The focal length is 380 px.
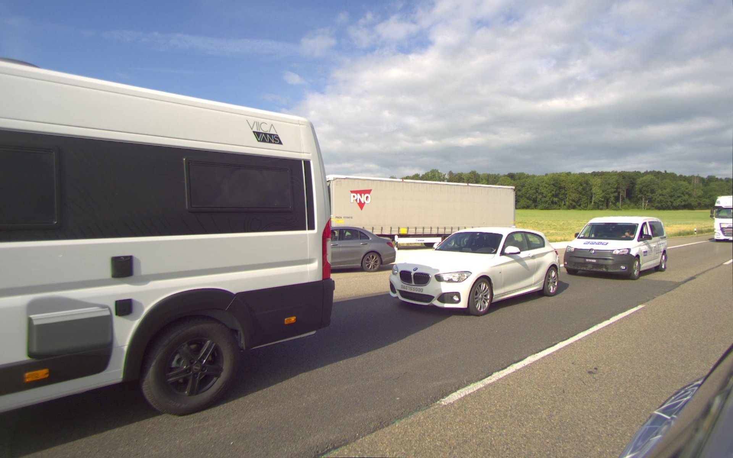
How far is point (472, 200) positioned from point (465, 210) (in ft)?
2.83

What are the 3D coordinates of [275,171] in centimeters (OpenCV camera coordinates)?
(-79, -47, 350)

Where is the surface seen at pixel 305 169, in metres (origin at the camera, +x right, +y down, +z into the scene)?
(-0.54, -0.51, 3.67)

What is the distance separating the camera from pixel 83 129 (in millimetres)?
2576

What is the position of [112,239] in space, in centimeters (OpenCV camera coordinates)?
(-171, 10, 260)

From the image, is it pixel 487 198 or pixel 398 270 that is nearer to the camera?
pixel 398 270

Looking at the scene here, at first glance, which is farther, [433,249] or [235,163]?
[433,249]

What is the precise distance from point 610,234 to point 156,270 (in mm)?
13743

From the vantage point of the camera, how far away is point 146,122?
282 centimetres

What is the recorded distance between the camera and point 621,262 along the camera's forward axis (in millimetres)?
10194

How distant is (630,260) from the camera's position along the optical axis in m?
10.2

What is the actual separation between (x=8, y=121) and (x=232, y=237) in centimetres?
154

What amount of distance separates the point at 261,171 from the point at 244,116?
0.47 metres

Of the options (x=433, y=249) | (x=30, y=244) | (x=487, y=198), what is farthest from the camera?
(x=487, y=198)

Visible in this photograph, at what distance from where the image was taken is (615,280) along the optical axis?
997 centimetres

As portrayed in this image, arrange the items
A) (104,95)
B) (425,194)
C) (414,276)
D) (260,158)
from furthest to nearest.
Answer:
1. (425,194)
2. (414,276)
3. (260,158)
4. (104,95)

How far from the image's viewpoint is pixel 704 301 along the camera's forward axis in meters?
7.28

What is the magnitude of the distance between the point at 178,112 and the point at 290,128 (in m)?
1.01

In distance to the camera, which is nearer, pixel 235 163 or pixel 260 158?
pixel 235 163

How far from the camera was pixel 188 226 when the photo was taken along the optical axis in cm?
294

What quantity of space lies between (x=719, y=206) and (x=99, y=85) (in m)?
45.0

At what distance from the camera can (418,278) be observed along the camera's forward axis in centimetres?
660

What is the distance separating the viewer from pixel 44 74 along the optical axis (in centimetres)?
246
